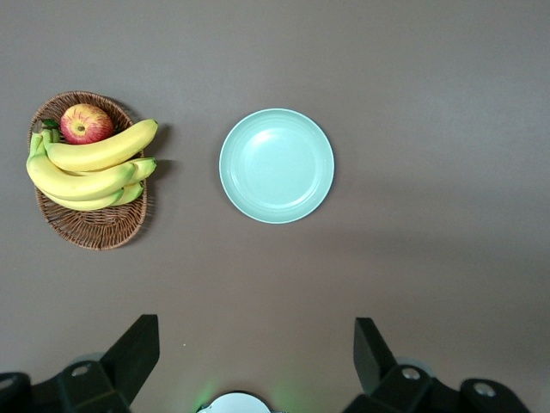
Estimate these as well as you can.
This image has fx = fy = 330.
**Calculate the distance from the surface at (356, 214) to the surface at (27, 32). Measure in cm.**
65.2

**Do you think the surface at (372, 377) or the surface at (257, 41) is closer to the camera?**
surface at (372, 377)

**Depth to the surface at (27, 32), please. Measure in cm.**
56.4

